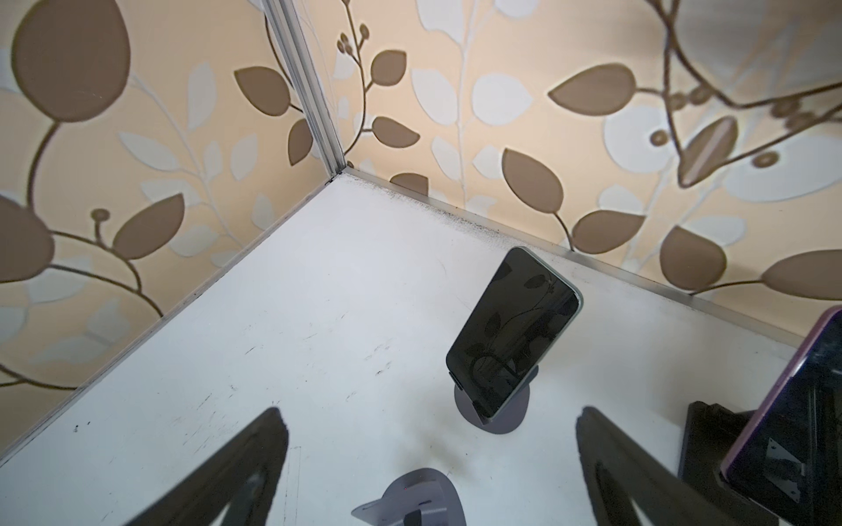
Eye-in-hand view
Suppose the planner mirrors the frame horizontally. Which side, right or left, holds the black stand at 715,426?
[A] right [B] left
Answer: B
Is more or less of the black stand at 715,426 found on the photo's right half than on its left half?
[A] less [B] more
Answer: B
